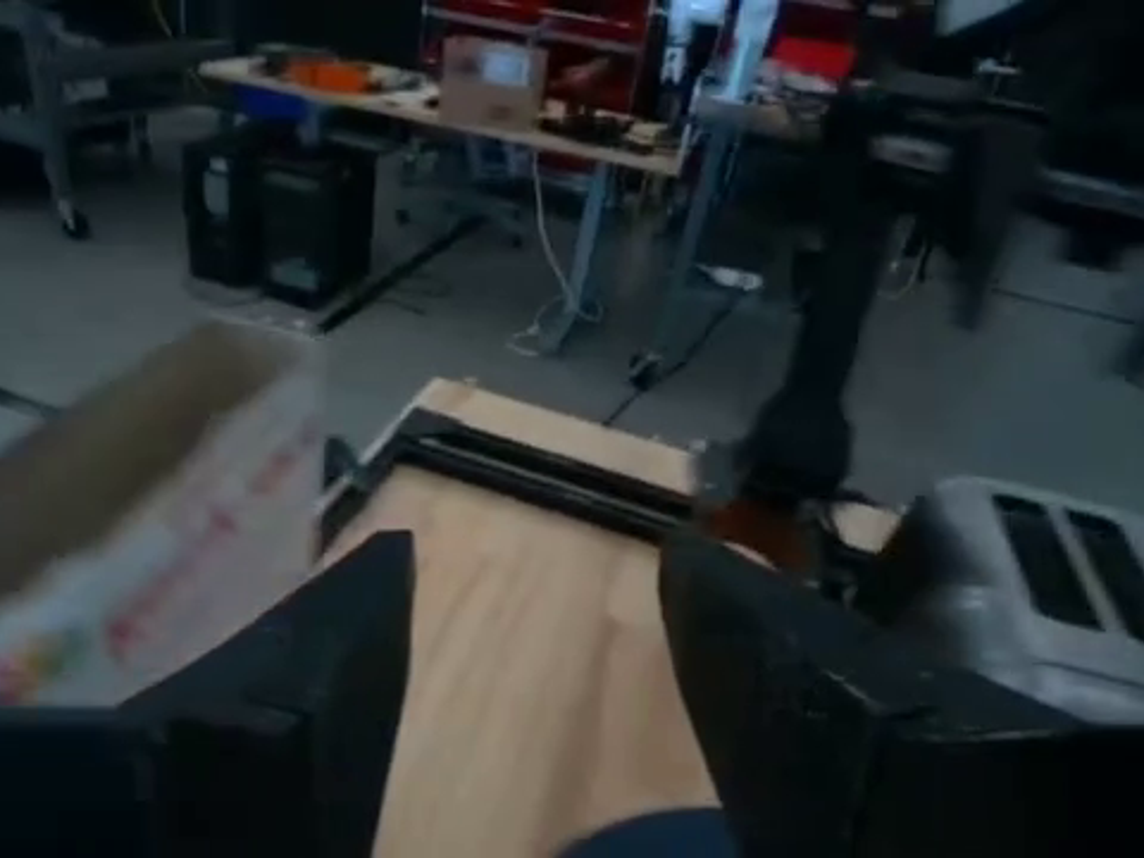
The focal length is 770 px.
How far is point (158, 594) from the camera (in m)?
0.250
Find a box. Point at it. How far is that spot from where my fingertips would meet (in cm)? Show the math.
Where the fingertips would meet: pixel (553, 571), depth ~ 11.0 cm
Box: pixel (494, 70), depth ~ 275.5 cm
Ahead = object depth - fingertip depth = 275.5 - 11.0 = 264.5 cm
Right of the fingertips ~ 3.4 cm
Down from the fingertips ~ -133.2 cm
Distance = sqrt(ahead**2 + right**2 + down**2) = sqrt(264.5**2 + 3.4**2 + (-133.2)**2) = 296.2 cm
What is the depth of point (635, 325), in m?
3.409
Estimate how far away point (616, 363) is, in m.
3.082
